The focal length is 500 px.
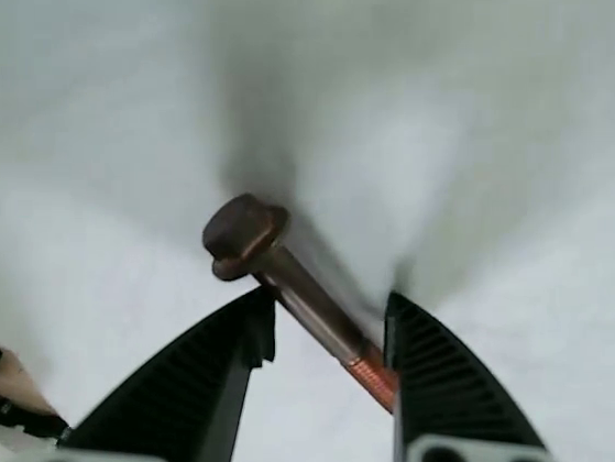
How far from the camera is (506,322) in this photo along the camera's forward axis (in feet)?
0.360

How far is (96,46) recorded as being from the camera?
0.320 ft

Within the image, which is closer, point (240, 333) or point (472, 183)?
point (472, 183)

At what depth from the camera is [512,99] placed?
0.268 ft

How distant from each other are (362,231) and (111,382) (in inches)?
4.57

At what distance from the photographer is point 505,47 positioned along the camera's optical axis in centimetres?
7.7

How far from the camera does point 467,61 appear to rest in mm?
80

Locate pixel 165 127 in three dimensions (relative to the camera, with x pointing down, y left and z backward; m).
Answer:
(-0.022, 0.030, -0.104)

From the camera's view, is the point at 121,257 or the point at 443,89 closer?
the point at 443,89

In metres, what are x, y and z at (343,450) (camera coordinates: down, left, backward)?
(0.068, -0.011, -0.155)

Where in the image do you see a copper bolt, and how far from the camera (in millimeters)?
(277, 273), 112 millimeters

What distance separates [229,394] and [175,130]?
0.055 m

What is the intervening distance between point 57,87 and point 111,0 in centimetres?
2.6

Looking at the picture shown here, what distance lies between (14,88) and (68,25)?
0.024m

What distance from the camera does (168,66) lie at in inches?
3.76

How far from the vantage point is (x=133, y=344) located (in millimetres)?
155

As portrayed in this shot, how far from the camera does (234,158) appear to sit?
10.4 centimetres

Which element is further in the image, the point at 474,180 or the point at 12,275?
the point at 12,275
